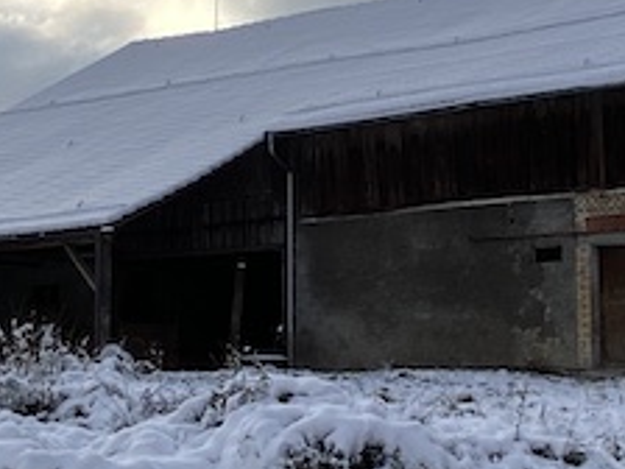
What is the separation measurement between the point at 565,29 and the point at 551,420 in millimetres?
10222

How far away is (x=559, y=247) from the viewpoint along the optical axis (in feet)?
58.3

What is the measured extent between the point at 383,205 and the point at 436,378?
3.61 meters

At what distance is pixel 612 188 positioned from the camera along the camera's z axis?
17.4 meters

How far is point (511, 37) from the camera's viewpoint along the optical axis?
21.5m

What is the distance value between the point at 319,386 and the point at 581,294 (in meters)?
8.27

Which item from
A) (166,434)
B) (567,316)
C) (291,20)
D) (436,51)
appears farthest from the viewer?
(291,20)

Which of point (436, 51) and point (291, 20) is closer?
point (436, 51)

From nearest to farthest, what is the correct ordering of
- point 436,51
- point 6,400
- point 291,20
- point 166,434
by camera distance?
point 166,434 → point 6,400 → point 436,51 → point 291,20

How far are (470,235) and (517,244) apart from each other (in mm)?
764

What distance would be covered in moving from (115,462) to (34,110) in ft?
72.7

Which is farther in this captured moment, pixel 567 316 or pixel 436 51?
pixel 436 51

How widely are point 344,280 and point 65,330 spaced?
5911 mm

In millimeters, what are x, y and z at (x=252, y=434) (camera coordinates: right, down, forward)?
(-420, 1391, 8712)

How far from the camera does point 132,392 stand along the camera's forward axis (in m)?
11.3

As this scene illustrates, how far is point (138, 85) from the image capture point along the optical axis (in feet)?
94.7

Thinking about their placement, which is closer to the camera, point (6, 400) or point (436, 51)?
point (6, 400)

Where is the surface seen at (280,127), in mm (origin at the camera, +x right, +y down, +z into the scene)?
(-519, -1729, 20065)

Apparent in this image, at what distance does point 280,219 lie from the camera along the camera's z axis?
2042cm

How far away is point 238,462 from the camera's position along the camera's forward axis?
28.0 feet

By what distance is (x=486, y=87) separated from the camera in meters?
18.1

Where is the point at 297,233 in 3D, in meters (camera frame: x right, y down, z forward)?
(-0.25, -0.02, 20.17)

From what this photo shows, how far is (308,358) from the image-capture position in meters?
19.7
